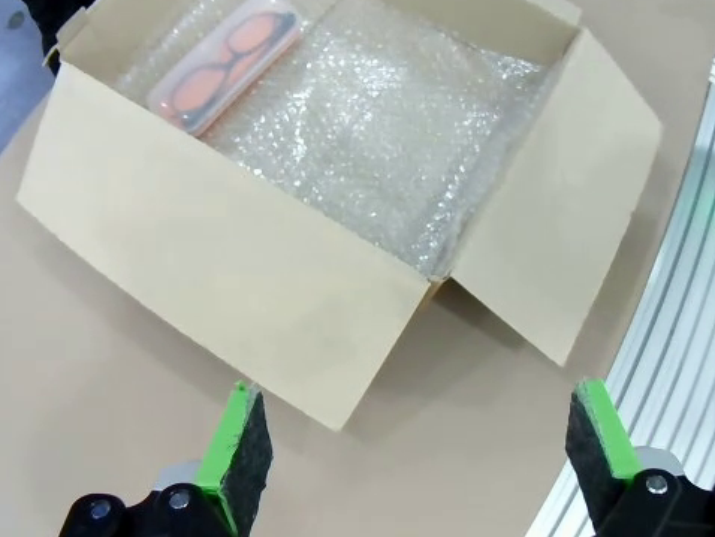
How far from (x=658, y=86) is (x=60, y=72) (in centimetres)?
58.5

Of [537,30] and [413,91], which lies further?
[413,91]

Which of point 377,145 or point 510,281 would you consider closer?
point 510,281

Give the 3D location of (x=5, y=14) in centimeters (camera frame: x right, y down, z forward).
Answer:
(-134.6, -93.1, 157.5)

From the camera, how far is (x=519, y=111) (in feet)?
1.449

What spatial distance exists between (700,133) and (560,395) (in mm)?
518

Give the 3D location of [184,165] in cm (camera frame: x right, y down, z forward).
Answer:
(-12.1, -7.1, 36.1)

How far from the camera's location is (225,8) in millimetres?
486

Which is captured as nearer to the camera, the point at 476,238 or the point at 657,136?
the point at 476,238

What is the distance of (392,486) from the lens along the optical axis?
396 mm

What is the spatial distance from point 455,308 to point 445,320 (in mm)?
13

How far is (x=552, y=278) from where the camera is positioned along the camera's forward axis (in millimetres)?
364

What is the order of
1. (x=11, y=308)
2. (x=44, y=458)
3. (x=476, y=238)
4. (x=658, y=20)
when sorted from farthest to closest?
(x=658, y=20)
(x=11, y=308)
(x=44, y=458)
(x=476, y=238)

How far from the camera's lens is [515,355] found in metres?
0.425

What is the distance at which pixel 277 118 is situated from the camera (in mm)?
460

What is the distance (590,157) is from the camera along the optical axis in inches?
14.96

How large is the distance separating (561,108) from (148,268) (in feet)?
1.073

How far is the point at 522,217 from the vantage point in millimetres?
352

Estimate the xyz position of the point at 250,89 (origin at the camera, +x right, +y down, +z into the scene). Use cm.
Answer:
(-9.8, -16.1, 46.6)

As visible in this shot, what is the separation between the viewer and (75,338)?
16.31 inches

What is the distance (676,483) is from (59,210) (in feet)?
1.444

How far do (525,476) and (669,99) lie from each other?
41.8cm

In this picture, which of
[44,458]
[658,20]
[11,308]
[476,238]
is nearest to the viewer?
[476,238]
